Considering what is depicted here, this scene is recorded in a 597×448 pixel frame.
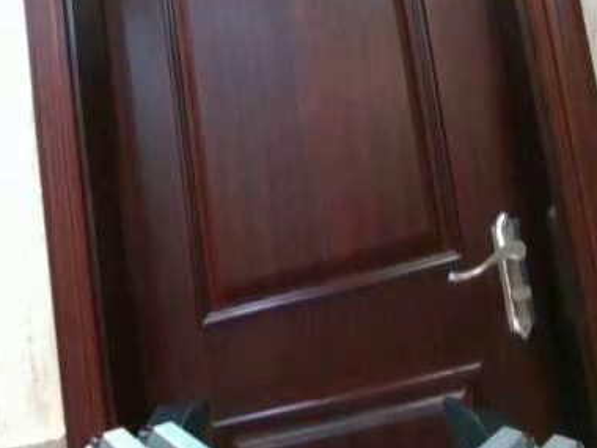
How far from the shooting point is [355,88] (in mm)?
874

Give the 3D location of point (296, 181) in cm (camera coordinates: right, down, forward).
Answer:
(-0.4, -5.5, 88.0)

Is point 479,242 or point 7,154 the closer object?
point 479,242

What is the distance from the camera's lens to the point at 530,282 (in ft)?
2.590

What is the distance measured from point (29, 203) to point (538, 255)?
2.723 ft

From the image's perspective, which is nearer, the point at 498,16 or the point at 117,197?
the point at 498,16

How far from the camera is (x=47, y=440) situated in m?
0.792

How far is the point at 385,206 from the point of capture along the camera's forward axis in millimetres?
847

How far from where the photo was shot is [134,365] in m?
0.873

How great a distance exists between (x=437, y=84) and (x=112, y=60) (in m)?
0.593

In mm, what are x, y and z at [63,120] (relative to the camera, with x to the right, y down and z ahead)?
(-389, -129, 850)

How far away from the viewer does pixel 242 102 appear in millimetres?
910

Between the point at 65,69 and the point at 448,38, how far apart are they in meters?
0.641

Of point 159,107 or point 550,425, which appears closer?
point 550,425

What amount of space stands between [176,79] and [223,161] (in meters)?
0.149

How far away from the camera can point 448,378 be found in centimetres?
80.3

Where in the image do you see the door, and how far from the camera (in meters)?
[311, 95], 0.888 meters

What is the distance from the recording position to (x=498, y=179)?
0.814 m
